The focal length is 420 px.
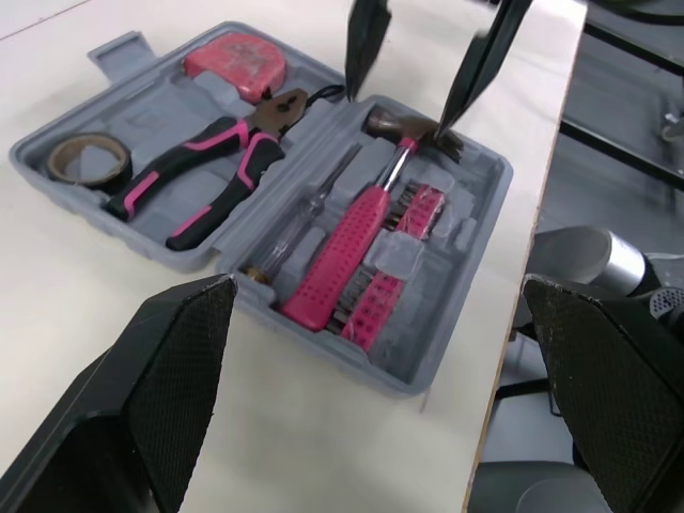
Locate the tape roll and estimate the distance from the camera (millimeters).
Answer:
[87,159], 236 millimeters

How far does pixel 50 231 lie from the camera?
212 millimetres

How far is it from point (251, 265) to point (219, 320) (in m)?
0.132

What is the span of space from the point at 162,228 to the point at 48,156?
7.8 cm

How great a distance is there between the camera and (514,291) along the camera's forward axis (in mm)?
256

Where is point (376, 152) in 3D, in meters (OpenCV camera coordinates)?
(0.023, -0.069, 0.285)

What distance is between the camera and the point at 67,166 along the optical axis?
23.1 centimetres

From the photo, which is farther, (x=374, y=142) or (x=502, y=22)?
(x=374, y=142)

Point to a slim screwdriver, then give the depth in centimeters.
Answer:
(310,214), 24.8 centimeters

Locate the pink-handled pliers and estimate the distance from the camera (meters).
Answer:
(221, 203), 0.233 meters

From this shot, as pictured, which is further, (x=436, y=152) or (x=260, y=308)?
(x=436, y=152)

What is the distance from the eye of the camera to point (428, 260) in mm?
246

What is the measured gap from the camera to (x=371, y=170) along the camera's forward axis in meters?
0.275

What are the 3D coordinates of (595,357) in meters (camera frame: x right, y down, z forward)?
(0.045, 0.019, 0.074)

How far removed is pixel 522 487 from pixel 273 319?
0.695ft

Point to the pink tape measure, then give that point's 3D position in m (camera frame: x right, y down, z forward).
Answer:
(237, 76), at (-0.073, -0.124, 0.291)

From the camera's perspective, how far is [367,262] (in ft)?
0.768

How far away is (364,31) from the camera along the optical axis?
0.229 meters

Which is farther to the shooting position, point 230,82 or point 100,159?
point 230,82

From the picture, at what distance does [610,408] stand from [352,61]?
0.219 meters

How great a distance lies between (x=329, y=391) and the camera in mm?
197
